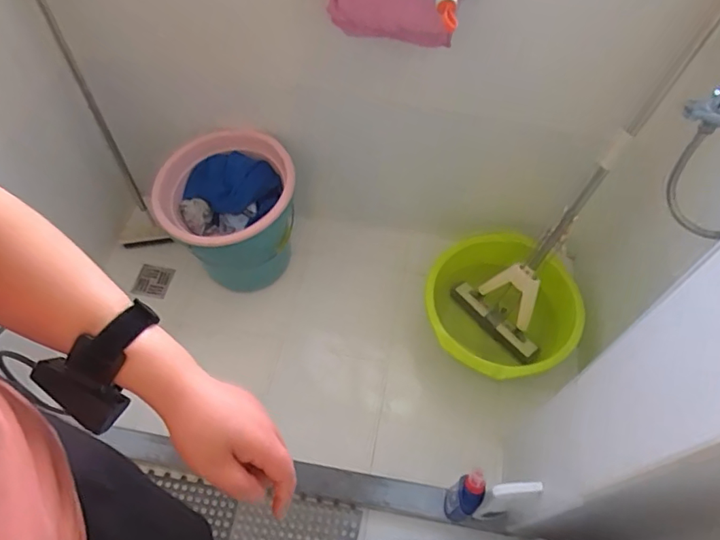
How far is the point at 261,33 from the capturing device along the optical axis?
1.297 m

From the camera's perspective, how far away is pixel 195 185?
1.390 meters

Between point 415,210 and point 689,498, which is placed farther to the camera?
point 415,210

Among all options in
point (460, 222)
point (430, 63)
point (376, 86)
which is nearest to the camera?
point (430, 63)

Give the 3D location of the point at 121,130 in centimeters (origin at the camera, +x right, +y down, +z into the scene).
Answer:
(-63.8, -37.4, 138.1)

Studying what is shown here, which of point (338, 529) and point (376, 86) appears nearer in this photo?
point (338, 529)

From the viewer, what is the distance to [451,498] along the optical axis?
3.685 ft

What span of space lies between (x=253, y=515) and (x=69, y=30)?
1219mm

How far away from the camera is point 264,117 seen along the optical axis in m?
1.468

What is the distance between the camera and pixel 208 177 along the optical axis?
4.583ft

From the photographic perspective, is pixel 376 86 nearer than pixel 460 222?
Yes

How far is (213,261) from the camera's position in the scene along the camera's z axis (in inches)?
50.65

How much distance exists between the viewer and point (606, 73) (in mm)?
1081

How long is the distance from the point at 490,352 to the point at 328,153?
764 millimetres

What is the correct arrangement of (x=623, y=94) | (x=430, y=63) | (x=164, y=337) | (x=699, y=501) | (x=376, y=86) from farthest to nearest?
(x=376, y=86), (x=430, y=63), (x=623, y=94), (x=699, y=501), (x=164, y=337)

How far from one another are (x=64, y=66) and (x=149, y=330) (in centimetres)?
114.2

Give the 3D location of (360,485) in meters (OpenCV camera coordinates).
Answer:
(0.001, 0.516, 1.213)

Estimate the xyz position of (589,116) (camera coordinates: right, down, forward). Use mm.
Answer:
(516, -345, 1116)

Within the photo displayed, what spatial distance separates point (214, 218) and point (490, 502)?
0.971m

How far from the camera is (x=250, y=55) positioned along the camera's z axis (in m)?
1.344

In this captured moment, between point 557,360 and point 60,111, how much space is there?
4.408 ft

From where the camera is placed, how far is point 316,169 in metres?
1.586

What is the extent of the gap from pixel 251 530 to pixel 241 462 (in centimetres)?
95.0
